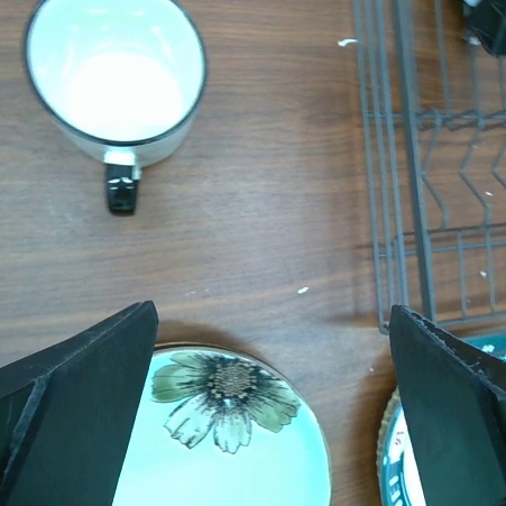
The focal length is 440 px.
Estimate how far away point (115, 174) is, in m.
0.230
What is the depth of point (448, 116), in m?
0.388
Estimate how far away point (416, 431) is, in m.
0.115
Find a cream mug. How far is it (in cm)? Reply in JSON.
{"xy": [115, 74], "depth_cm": 28.8}
